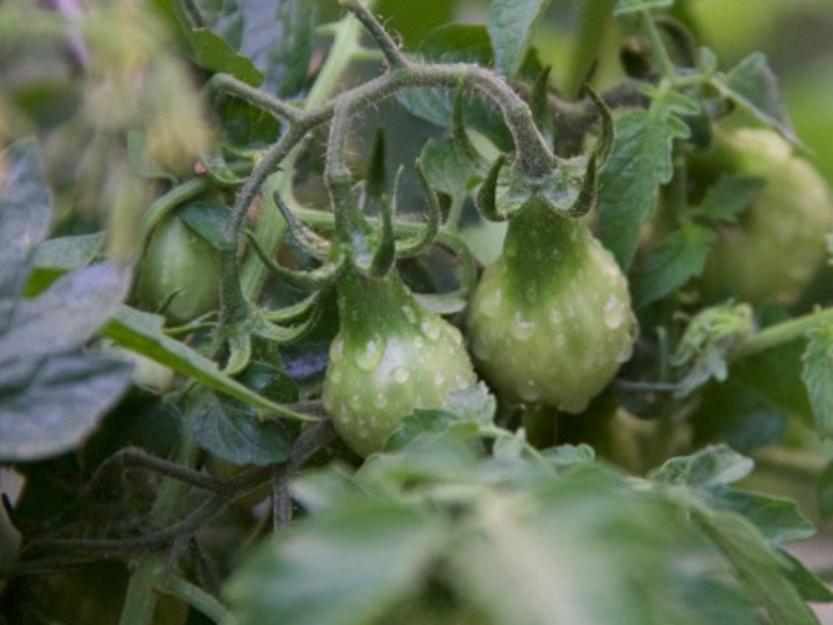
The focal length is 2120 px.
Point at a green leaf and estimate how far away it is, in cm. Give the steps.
Position in the image: (184, 358)
Endpoints: (113, 319), (312, 419)
Size in pixels = √((312 − 113)² + (419 − 319)²) = 223 px
Actual size ≈ 3.8 cm
Depth = focal length × actual size ÷ size in pixels = 2120 × 3.8 ÷ 223 = 36.1 cm
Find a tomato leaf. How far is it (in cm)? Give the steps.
Position in the image: (636, 175)
Endpoints: (616, 260), (659, 102)
Size in pixels = √((659 − 616)² + (260 − 102)²) = 164 px
Actual size ≈ 3.4 cm
Depth = focal length × actual size ÷ size in pixels = 2120 × 3.4 ÷ 164 = 44.0 cm
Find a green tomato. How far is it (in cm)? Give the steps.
Position in the image: (550, 314)
Endpoints: (543, 203), (550, 405)
Size in pixels = √((550 − 543)² + (405 − 203)²) = 202 px
Actual size ≈ 4.0 cm
Depth = focal length × actual size ÷ size in pixels = 2120 × 4.0 ÷ 202 = 42.0 cm
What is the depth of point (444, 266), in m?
0.461
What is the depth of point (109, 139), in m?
0.455
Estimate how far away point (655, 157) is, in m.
0.439
